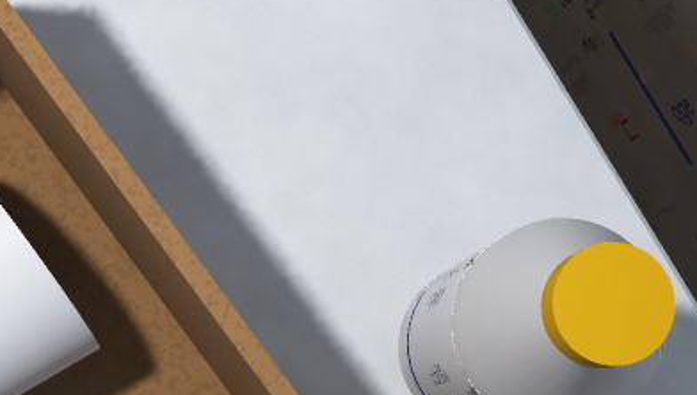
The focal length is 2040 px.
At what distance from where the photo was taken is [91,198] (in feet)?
2.086

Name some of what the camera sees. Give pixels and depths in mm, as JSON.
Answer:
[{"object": "bottle", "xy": [537, 330], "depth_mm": 515}]

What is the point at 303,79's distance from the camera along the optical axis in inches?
26.41

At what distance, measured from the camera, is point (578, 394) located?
528mm

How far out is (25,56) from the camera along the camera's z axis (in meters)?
0.540

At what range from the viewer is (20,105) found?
64.8cm

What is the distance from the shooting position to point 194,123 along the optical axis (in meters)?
0.665
